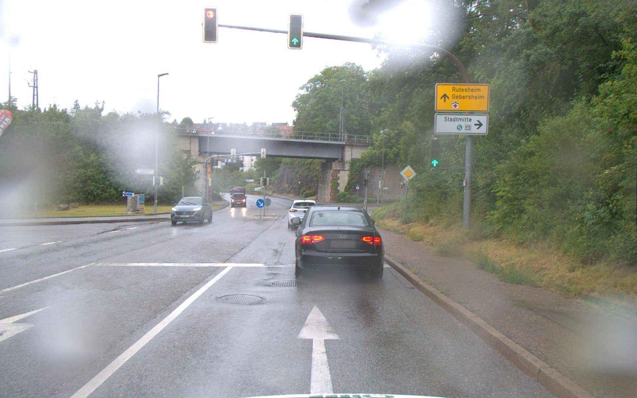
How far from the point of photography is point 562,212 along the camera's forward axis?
11669 millimetres

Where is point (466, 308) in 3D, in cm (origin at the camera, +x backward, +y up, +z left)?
(-712, -143, -191)

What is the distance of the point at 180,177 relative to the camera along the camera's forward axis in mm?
58285

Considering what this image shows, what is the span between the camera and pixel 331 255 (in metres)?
9.68

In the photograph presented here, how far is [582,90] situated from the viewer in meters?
18.0

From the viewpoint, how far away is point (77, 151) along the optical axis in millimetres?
54526

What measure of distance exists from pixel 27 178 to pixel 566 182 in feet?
173

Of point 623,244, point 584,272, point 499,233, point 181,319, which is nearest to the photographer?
point 181,319

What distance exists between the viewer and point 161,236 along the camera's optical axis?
69.0 ft

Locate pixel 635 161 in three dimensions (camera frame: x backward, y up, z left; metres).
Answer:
(-8.84, 0.54, -5.14)

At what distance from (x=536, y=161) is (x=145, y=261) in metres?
10.1

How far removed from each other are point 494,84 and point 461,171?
3222 mm

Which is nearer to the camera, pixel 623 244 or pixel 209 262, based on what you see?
pixel 623 244

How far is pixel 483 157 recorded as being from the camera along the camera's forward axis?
17.7 m

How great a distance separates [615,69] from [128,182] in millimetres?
48824

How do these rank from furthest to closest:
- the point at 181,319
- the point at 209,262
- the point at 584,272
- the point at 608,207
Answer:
the point at 209,262
the point at 608,207
the point at 584,272
the point at 181,319

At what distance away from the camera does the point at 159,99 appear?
39.9 m

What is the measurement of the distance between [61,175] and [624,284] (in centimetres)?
5504

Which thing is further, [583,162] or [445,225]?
[445,225]

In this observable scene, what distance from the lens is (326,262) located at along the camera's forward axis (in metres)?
9.64

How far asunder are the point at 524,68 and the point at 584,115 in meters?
3.33

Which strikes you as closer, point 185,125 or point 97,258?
point 97,258

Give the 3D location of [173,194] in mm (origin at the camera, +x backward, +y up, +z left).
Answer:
(-57567, 82, 16150)
